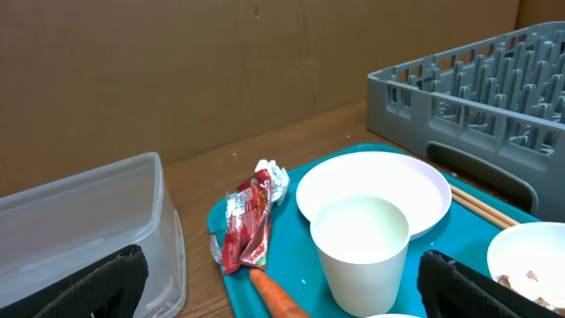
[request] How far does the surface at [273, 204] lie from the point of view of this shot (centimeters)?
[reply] 40.2 centimeters.
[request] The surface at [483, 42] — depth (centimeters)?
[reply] 60.1 centimeters.
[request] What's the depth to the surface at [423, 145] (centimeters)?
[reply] 44.3 centimeters.
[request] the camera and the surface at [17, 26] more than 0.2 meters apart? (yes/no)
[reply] Yes.
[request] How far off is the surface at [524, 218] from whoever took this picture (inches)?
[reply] 11.7 inches.
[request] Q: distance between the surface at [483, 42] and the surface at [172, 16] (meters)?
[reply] 0.629 meters.
